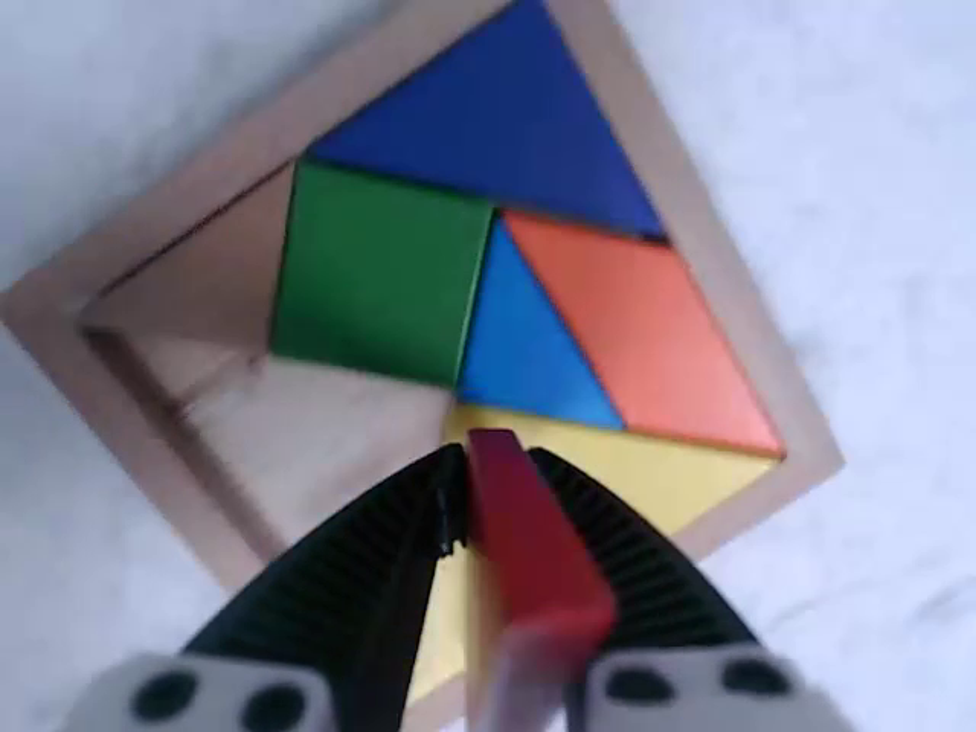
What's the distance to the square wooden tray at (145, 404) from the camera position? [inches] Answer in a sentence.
Along the camera's viewing axis, the square wooden tray at (145, 404) is 5.6 in out.
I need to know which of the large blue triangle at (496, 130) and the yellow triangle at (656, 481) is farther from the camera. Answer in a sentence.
Checking the large blue triangle at (496, 130) against the yellow triangle at (656, 481), the farther from the camera turns out to be the yellow triangle.
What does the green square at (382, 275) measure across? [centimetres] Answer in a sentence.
The true width of the green square at (382, 275) is 3.8 cm.
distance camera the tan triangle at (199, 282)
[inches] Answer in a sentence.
From the viewpoint of this photo, the tan triangle at (199, 282) is 5.4 in away.
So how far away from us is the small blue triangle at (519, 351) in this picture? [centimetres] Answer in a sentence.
Seen from the camera, the small blue triangle at (519, 351) lies at a depth of 14.8 cm.
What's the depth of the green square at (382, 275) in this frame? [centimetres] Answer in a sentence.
The green square at (382, 275) appears at a camera distance of 14.0 cm.
